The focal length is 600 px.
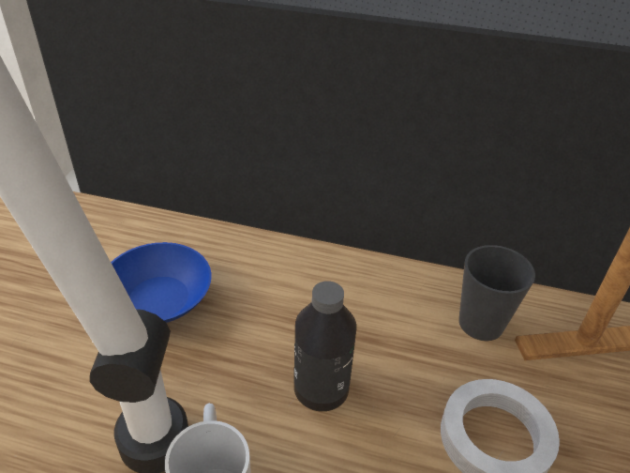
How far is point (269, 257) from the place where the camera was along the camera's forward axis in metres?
0.811

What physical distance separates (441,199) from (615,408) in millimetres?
439

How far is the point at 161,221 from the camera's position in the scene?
86.1 centimetres

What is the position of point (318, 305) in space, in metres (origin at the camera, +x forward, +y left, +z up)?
(0.552, -0.003, -0.064)

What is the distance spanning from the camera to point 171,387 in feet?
2.131

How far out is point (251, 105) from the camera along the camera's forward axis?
0.973 metres

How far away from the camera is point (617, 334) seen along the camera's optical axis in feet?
2.347

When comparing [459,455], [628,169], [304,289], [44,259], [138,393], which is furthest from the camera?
[628,169]

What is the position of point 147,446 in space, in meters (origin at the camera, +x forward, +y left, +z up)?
(0.559, 0.158, -0.198)

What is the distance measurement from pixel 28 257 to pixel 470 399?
59.1 cm

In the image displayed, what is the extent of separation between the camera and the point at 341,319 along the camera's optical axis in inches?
22.26

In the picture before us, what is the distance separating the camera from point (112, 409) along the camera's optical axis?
2.053 ft

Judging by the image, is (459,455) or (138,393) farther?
(459,455)

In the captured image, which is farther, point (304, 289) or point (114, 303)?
point (304, 289)

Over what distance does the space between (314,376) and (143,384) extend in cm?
18.1

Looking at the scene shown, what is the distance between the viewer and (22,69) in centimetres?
196.2

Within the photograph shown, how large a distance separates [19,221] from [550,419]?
52.6cm
